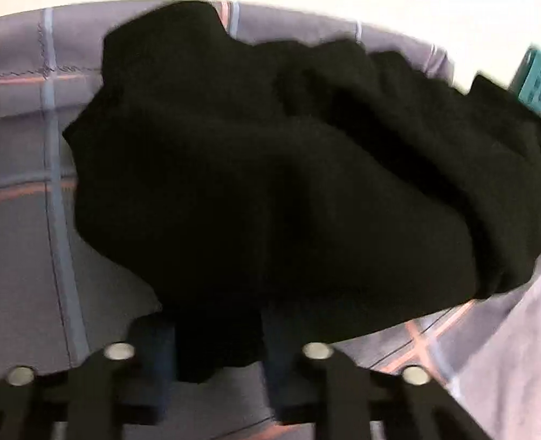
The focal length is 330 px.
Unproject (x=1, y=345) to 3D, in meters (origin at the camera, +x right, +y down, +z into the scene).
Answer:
(-0.109, 0.057, 0.097)

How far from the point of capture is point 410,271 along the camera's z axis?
0.363 feet

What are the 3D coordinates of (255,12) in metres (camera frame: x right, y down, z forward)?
(-0.008, -0.201, 0.278)

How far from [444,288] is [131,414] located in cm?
11.8

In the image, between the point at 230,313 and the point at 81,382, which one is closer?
the point at 81,382

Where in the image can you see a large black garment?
(268,169)

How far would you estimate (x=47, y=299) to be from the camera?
4.60 inches

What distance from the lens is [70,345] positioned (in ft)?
0.36

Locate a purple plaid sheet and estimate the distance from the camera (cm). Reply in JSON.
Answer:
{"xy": [15, 276], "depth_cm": 11.6}

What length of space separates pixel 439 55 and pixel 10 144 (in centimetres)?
54.3

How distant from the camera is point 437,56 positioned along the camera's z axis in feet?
1.37

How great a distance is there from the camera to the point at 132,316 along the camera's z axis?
0.13 m

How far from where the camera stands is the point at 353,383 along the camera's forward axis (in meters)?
0.07

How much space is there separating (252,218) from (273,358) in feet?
0.13

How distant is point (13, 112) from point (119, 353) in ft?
0.65

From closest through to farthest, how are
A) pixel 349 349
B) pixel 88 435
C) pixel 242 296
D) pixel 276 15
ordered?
pixel 88 435
pixel 242 296
pixel 349 349
pixel 276 15

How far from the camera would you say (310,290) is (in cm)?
10.6

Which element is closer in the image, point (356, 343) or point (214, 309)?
point (214, 309)

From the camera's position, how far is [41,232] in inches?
5.20
